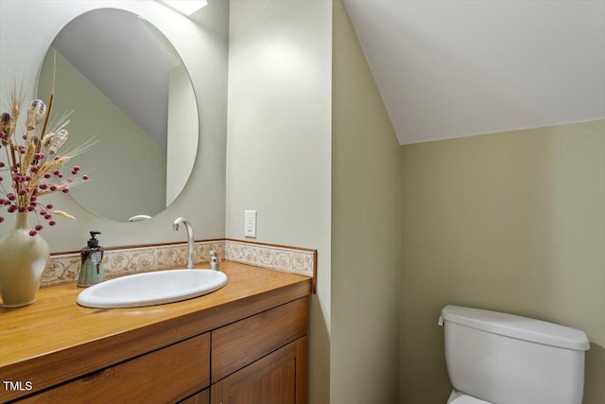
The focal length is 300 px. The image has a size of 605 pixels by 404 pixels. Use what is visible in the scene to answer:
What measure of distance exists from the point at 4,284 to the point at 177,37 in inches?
45.3

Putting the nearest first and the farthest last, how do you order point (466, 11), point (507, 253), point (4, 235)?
point (4, 235) < point (466, 11) < point (507, 253)

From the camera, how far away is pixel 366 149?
138 centimetres

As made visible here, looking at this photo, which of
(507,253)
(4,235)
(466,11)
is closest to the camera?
(4,235)

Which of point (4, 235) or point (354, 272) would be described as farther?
point (354, 272)

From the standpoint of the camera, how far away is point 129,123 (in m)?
1.25

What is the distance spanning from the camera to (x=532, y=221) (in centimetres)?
136

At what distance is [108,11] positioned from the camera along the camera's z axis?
1.18m

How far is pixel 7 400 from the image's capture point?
0.51 metres

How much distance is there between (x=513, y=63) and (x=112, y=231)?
169 cm

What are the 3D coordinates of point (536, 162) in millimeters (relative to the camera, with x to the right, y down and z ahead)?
(1040, -177, 1354)

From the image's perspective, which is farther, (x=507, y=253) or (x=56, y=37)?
(x=507, y=253)

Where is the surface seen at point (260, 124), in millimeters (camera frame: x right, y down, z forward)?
(-195, -359, 1411)

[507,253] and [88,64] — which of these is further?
[507,253]

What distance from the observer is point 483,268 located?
147cm

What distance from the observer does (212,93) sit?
4.98 feet

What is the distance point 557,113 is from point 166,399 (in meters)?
1.73

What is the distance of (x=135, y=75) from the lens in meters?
1.29

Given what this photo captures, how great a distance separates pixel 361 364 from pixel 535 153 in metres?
1.21

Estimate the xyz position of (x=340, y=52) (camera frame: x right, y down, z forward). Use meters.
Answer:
(0.15, -0.60, 1.22)

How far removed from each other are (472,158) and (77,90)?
1.72 m

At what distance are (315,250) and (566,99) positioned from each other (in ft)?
3.89

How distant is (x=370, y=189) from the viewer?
140 cm
